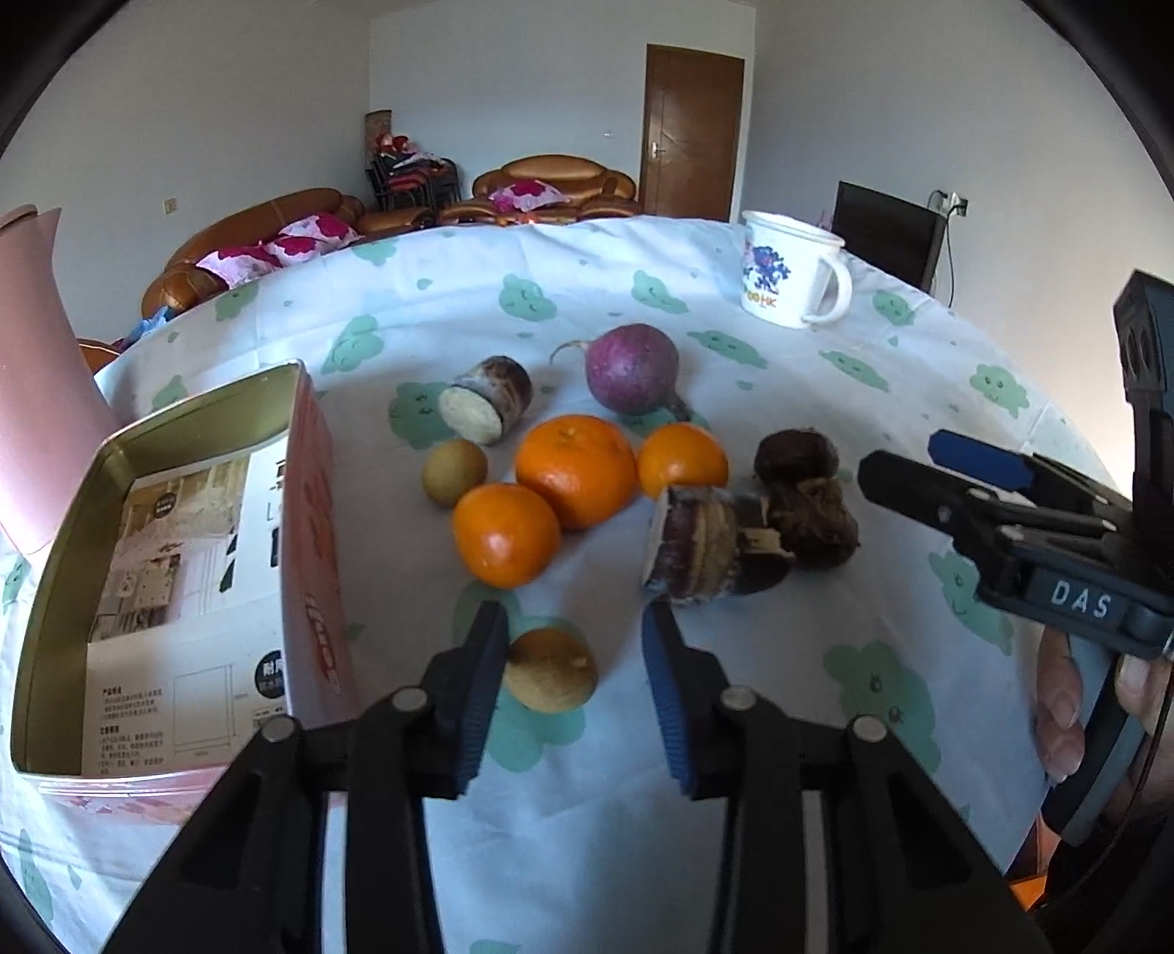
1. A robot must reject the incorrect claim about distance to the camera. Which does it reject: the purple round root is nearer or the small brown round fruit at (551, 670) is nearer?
the purple round root is nearer
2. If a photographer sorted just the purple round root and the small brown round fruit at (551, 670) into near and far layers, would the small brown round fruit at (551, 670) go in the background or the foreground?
the foreground
